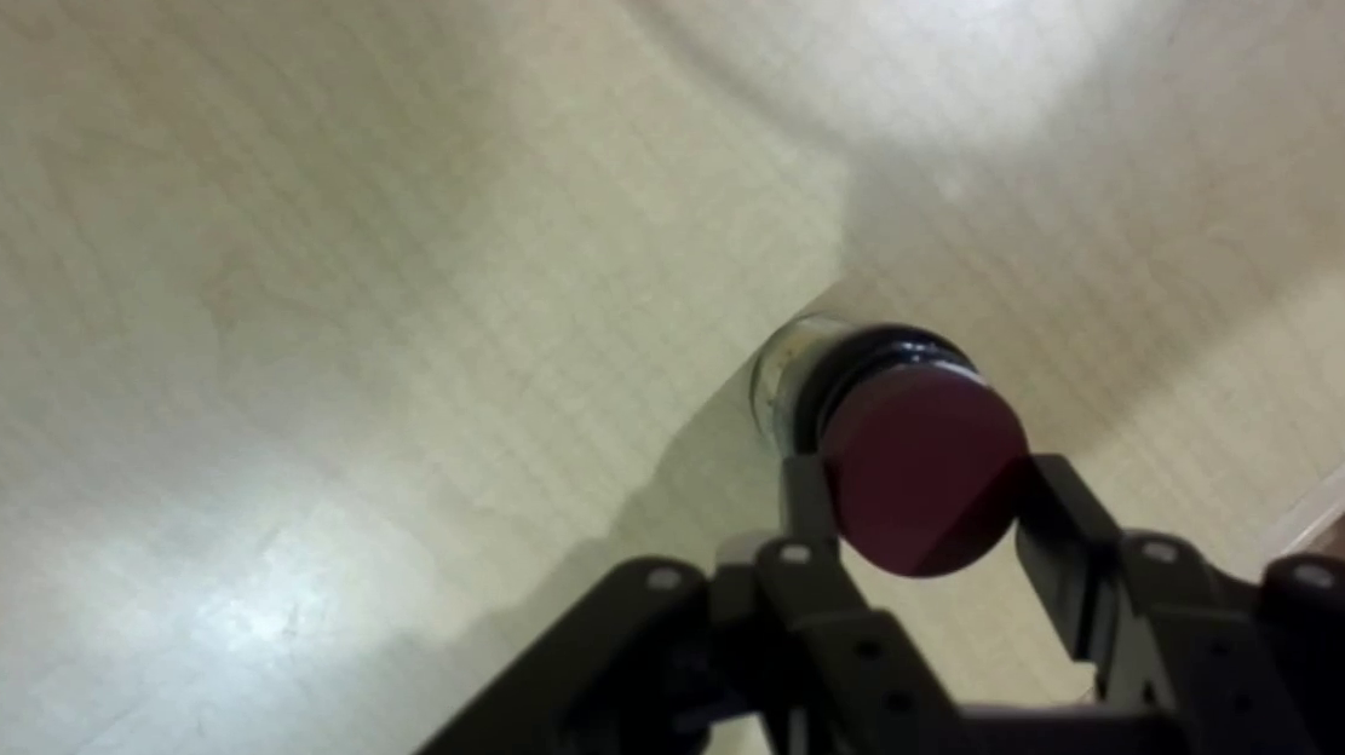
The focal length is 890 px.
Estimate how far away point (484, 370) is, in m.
0.24
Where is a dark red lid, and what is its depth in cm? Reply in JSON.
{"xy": [923, 448], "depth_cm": 16.6}
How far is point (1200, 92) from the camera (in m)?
0.27
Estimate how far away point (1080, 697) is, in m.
0.29
